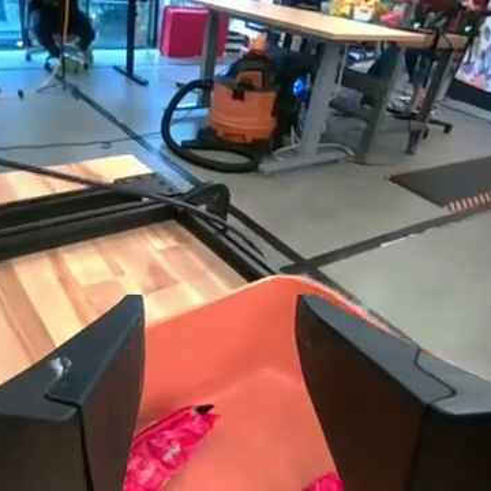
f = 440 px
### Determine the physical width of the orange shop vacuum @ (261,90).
2.0 feet

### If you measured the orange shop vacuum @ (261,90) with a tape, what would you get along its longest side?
3.4 feet

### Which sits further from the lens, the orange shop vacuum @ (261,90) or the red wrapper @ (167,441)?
The orange shop vacuum

